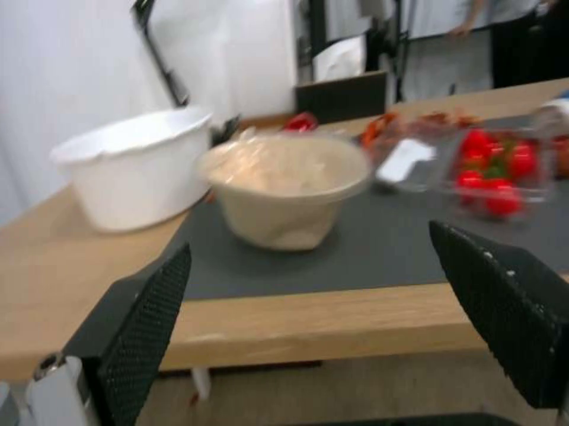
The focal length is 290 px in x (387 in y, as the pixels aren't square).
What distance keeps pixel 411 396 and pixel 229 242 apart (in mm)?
943

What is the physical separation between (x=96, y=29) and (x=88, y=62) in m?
0.07

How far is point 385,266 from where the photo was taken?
0.27 meters

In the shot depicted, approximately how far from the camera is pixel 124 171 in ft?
1.20

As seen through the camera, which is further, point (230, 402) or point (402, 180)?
point (230, 402)

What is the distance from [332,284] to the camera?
0.26 meters

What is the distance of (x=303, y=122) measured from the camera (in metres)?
0.54

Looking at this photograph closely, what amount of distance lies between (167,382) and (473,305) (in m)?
1.34

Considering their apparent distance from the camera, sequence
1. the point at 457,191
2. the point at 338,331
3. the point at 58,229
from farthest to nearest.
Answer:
1. the point at 58,229
2. the point at 457,191
3. the point at 338,331

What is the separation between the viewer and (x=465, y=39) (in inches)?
94.32

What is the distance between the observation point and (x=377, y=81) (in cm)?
69.3

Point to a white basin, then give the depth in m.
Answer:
[136,168], 0.369 m

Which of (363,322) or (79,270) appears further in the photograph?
(79,270)

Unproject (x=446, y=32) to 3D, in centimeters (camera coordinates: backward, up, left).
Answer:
(-228.1, 111.3, -129.2)

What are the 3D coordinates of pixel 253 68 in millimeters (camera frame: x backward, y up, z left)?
(-759, 295, 79)

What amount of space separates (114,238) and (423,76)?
2.74 meters

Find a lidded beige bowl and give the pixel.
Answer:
(284, 189)

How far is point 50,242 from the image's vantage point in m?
0.43

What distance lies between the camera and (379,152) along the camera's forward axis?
0.44 metres
